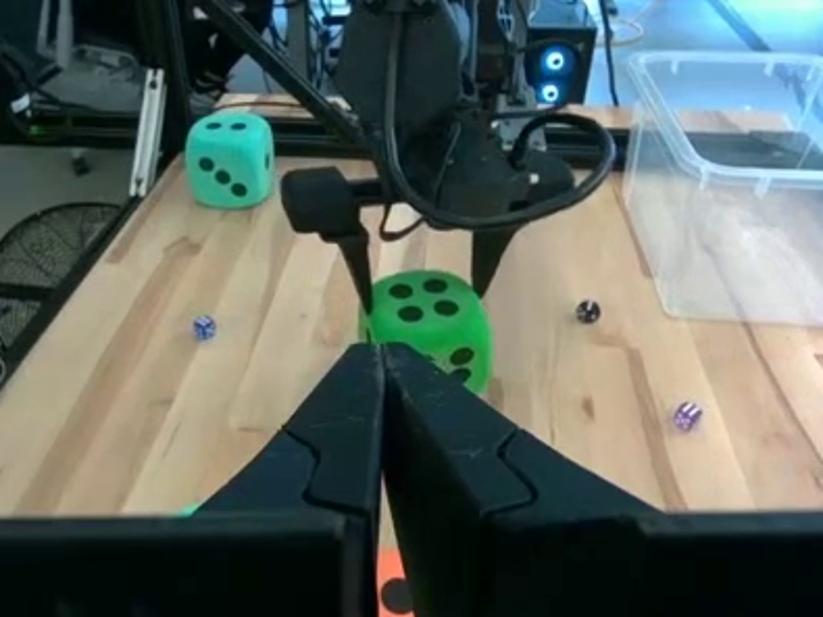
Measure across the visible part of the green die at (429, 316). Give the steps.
True span: about 8.7 cm
Edge pixels: (374, 291), (491, 345)
Apparent span = sqrt((491 - 374)^2 + (345 - 291)^2) = 129 px
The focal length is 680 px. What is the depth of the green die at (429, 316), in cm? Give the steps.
Depth = focal length * true span / apparent span = 680 * 8.7 / 129 = 45.9 cm
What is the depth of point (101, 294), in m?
0.621
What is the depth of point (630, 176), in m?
0.679
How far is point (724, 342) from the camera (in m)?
0.539
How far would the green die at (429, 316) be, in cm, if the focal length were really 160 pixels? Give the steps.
Depth = focal length * true span / apparent span = 160 * 8.7 / 129 = 10.8 cm
